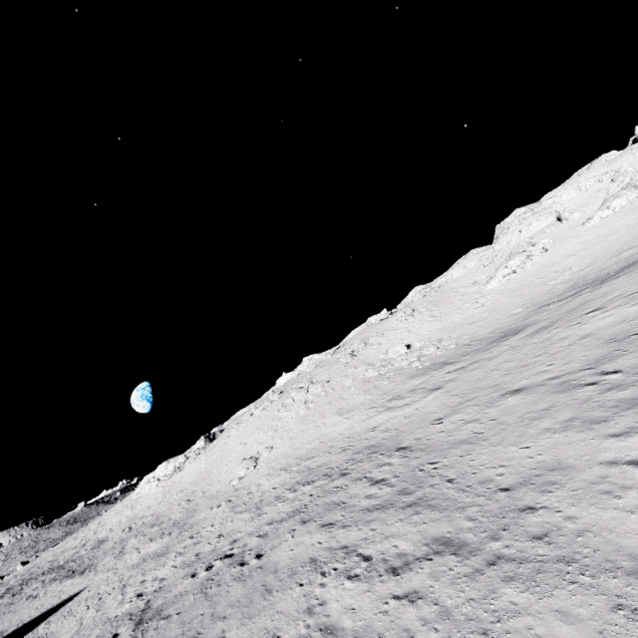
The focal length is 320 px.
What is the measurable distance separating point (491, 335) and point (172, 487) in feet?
138

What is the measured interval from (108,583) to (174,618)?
15.0 meters

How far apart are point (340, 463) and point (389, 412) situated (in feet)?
22.0

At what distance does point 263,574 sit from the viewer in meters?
12.9

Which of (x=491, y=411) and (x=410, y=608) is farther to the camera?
(x=491, y=411)

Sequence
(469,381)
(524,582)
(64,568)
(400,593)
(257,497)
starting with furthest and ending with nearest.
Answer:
(64,568) > (257,497) > (469,381) > (400,593) > (524,582)

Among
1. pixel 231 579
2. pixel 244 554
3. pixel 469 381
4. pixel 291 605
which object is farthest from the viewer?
pixel 469 381

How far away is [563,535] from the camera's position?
791 centimetres

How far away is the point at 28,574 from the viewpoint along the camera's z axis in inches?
1465

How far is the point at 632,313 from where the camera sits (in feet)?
57.6

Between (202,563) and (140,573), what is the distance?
27.1 feet

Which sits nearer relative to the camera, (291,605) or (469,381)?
(291,605)

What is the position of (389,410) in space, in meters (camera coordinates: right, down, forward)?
(5.78, 7.50, 26.22)

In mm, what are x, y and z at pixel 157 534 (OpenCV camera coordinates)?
(-14417, 19208, 28391)

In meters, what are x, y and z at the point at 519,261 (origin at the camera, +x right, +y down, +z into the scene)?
(28.87, -8.24, 45.84)

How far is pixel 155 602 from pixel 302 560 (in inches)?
391

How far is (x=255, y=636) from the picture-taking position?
9734 millimetres

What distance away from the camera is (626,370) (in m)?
13.1

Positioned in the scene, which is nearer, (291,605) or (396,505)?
(291,605)

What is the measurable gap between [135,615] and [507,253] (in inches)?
2427

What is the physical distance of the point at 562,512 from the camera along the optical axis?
8.53 metres

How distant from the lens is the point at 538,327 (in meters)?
25.1

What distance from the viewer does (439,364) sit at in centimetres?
3120
